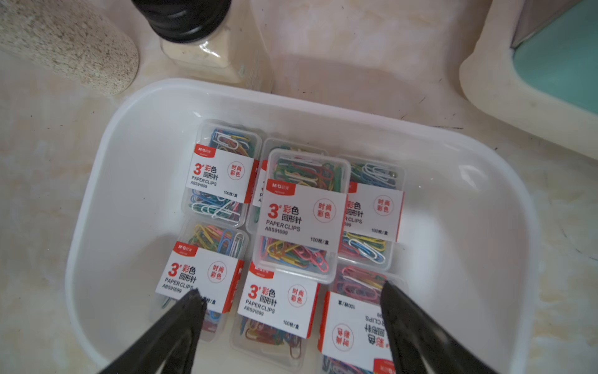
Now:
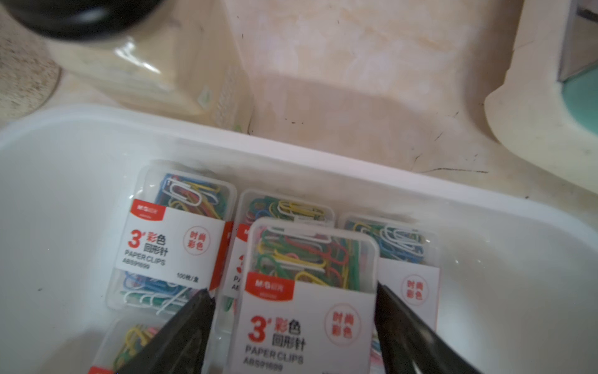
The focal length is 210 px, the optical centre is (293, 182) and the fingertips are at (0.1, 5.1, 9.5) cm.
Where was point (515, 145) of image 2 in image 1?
[480, 102]
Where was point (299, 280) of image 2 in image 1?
[299, 184]
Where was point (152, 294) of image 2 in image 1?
[208, 205]
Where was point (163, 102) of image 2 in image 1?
[219, 75]
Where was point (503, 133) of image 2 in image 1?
[471, 93]
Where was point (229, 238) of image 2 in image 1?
[256, 171]
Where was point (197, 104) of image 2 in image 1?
[238, 75]
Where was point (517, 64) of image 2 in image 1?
[484, 35]
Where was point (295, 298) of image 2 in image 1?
[296, 194]
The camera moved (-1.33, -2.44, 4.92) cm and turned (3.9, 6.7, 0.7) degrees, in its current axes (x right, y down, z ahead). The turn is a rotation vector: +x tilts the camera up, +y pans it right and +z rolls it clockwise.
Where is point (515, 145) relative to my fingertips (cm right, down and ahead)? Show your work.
In image 1: (480, 102)
Lens distortion: small
With the camera's turn undone = (480, 102) rotated by (-3.9, -6.7, -0.7) degrees = (436, 122)
Parallax in x = 436 - 515 = -79 px
Pixels from centre = 436 - 293 = 143 px
Depth = (focal length * move right - pixels from centre * move ahead) / parallax = (210 * (-1.33) - 143 * 4.92) / (-79) = (-279.3 - 703.56) / (-79) = -982.86 / (-79) = 12.4 cm
Right of the camera: about 13.2 cm
Down from the camera: about -2.0 cm
From the fingertips = (right, down, depth) - fingertips = (13.2, -2.0, 12.4) - (0.1, 5.1, 9.5) = (13.1, -7.1, 2.9) cm
Between the fingers? no
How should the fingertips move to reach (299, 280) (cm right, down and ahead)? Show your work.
In image 1: (299, 184)
Lens distortion: small, but non-square pixels can throw off triangulation
Estimated depth: about 8.3 cm
Right of the camera: about 0.3 cm
Down from the camera: about 3.6 cm
From the fingertips = (right, down, depth) - fingertips = (0.3, 3.6, 8.3) - (0.1, 5.1, 9.5) = (0.2, -1.5, -1.2) cm
Between the fingers? no
